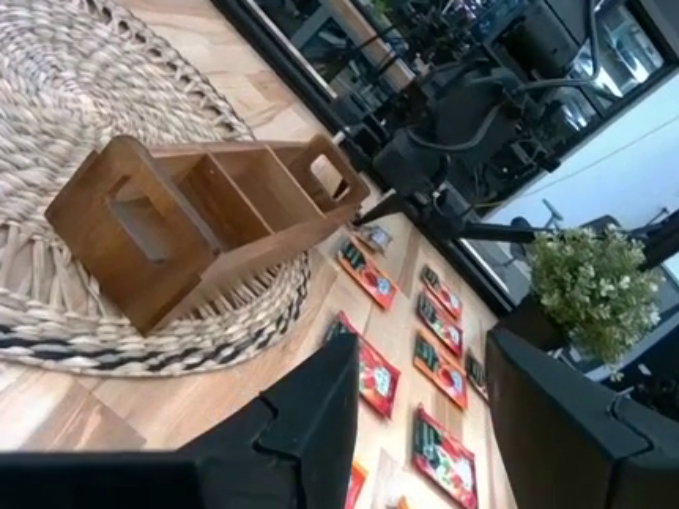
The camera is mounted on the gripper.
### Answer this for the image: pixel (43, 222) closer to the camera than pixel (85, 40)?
yes

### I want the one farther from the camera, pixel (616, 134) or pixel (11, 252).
pixel (616, 134)

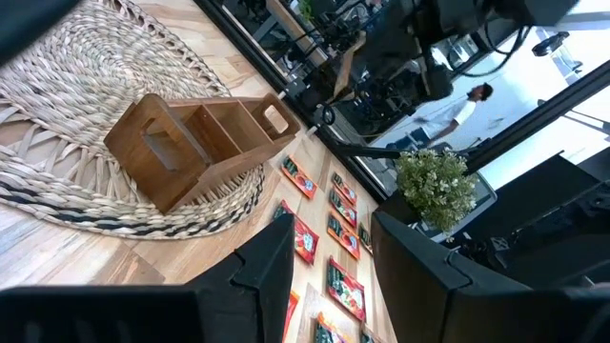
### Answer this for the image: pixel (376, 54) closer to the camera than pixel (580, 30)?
yes

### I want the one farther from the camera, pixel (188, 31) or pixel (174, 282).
pixel (188, 31)

